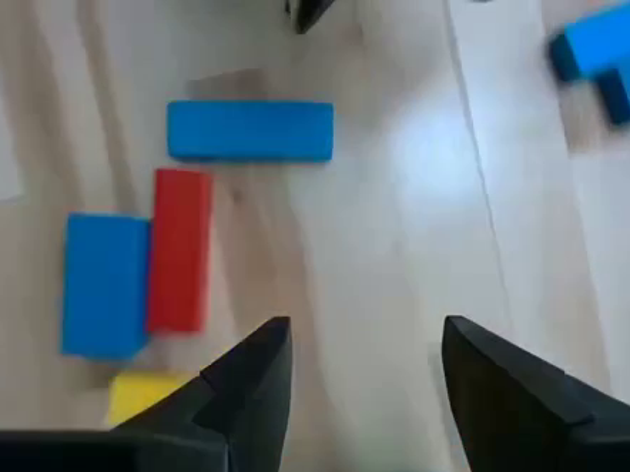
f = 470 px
Which way should the camera pan to push the blue block located at (x=220, y=130) further from the centre of the view, left or right?
=> right
To move the blue block located at (x=220, y=130) toward the middle of the image, do I slide it right or left?
=> right
If the image is covered over from the top downward, is the yellow block located at (x=140, y=390) hidden before the blue block located at (x=220, y=130)?
=> no
To tow the red block located at (x=178, y=257) closer to the centre of the photo, which side of it should the rope be tied to, right or left?
=> right
If the gripper is at the image centre, which way, left or right, must it move in the image to get away from the red block located at (x=178, y=257)?
=> right
